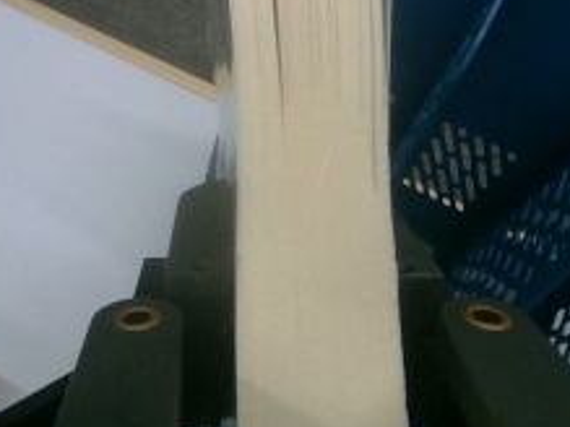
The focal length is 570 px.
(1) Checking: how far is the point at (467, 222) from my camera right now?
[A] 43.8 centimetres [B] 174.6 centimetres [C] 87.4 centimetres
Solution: A
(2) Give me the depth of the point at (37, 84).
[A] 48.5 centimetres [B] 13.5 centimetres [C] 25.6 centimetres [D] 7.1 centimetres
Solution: A
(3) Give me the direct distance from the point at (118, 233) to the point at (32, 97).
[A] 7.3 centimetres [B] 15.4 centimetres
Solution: B
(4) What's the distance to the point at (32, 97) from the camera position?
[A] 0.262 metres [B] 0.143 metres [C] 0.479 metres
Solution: C
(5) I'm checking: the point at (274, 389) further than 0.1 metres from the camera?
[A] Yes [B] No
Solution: B
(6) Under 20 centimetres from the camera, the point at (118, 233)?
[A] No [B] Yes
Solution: A
